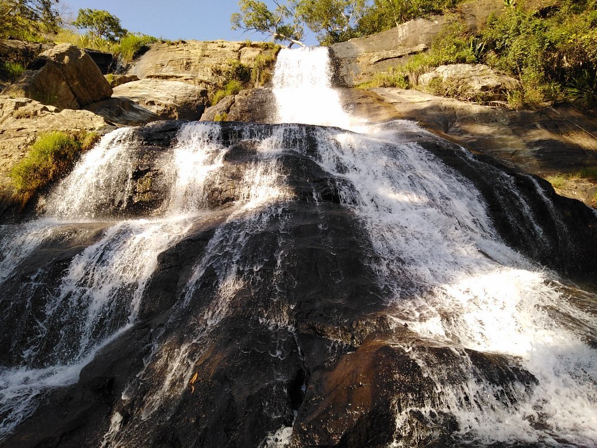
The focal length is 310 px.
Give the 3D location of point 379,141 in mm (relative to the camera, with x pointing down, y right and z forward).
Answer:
(-2390, 2357, 8961)

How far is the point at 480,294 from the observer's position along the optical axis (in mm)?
4348

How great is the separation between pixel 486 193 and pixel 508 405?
229 inches

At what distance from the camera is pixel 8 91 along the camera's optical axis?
32.4 feet

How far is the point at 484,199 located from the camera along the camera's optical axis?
24.1 ft

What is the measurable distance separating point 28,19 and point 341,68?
47.0 ft

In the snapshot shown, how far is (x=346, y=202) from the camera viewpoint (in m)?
6.84

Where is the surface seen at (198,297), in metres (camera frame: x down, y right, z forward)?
(1.11, -1.51, 4.67)

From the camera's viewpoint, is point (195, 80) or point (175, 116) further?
point (195, 80)

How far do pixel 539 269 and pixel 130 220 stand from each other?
8764mm

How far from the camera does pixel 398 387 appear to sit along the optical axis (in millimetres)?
2865

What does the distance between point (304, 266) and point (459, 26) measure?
54.9 ft

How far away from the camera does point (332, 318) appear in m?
4.11

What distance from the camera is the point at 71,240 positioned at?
5.89 meters

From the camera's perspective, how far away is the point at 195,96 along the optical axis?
1592 cm

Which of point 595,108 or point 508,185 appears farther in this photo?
point 595,108

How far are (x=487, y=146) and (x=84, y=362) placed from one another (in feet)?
38.3

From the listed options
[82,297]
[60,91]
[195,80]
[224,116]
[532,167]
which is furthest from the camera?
[195,80]

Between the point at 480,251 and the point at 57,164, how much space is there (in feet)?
33.4

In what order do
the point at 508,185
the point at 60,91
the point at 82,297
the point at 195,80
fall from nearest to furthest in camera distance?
the point at 82,297 < the point at 508,185 < the point at 60,91 < the point at 195,80

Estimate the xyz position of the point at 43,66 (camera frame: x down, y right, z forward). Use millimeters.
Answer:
(-5358, -8688, 10539)

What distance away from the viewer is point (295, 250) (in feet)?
17.0

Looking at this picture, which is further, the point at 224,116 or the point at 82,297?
the point at 224,116
